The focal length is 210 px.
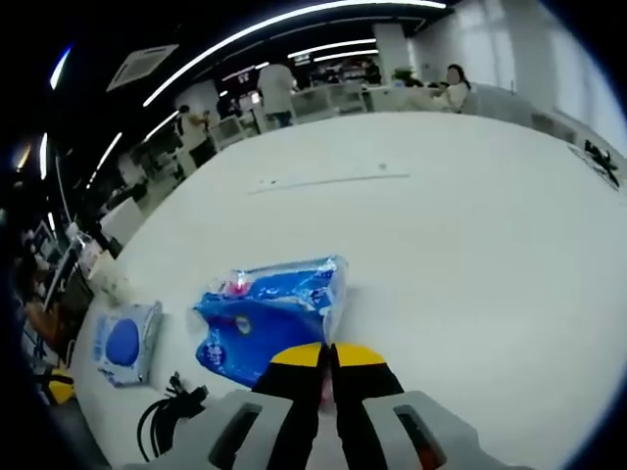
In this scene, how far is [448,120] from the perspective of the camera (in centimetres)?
52.9

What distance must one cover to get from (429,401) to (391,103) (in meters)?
3.085

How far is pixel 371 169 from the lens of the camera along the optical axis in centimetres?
33.1

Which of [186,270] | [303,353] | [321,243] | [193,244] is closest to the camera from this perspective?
[303,353]

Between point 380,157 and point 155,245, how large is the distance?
50.5 centimetres

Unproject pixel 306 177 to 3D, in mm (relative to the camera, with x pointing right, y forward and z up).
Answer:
(-30, 362, 121)

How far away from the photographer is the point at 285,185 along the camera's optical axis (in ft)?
1.174

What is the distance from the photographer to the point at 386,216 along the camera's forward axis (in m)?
0.236

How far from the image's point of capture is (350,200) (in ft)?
0.910

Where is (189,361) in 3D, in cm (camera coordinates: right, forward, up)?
(-13.1, 14.9, -11.5)

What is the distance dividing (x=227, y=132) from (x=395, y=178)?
2781 millimetres

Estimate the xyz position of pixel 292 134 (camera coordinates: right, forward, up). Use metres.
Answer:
(-0.113, 0.697, 0.413)

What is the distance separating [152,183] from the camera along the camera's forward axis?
2970 millimetres

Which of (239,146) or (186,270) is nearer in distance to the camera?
(186,270)

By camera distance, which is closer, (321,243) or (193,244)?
(321,243)

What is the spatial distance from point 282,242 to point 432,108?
2.773 m

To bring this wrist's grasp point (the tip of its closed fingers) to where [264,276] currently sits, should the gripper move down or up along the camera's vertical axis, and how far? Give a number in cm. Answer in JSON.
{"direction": "up", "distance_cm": 3.0}

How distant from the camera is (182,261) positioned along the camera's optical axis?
27.0 cm

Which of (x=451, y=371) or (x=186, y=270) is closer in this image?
(x=451, y=371)

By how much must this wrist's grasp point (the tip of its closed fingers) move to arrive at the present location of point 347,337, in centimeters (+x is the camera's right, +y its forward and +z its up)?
(0.7, 1.9, -1.5)

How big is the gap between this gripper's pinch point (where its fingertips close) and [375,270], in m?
0.075

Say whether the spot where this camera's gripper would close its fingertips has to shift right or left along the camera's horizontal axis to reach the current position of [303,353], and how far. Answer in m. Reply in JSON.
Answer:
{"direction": "left", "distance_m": 0.021}

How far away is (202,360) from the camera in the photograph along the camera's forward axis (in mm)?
143

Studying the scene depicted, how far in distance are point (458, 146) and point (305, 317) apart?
47.3cm

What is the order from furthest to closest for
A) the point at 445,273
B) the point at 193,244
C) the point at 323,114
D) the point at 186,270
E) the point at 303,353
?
the point at 323,114
the point at 193,244
the point at 186,270
the point at 445,273
the point at 303,353

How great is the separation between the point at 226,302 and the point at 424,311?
0.154 meters

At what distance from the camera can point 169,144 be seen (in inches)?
111.98
